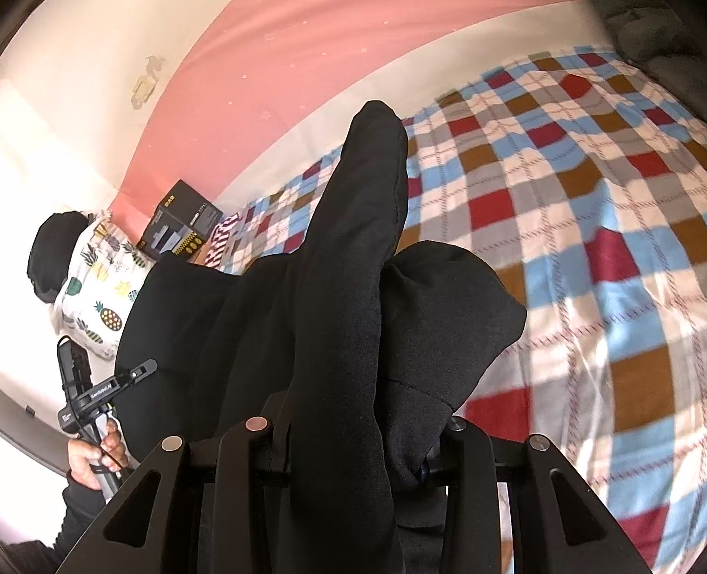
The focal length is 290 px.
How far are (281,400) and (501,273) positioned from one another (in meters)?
0.305

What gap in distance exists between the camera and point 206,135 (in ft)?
2.683

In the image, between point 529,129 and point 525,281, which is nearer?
point 525,281

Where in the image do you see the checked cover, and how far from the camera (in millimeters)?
(587, 218), 261 millimeters

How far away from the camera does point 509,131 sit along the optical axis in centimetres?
43.9

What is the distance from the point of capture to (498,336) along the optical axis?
0.335 feet

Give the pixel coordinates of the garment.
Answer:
(206, 339)

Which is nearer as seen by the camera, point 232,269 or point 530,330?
point 530,330

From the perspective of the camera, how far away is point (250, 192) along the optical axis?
100.8cm

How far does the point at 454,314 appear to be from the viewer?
0.101 meters

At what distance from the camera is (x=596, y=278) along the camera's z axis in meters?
0.222

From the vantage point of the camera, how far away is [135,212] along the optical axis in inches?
43.86

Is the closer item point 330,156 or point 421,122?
point 421,122

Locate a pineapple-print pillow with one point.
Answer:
[103,273]

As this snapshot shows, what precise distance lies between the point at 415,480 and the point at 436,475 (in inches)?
0.41

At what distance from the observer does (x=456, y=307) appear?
10.2 cm

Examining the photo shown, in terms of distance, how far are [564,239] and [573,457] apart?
9.62 inches

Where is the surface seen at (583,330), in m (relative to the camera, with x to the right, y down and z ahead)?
(0.227, 0.040, 0.214)

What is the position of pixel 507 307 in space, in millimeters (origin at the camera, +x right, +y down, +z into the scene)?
(63, 8, 106)

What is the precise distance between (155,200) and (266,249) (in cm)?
83.0
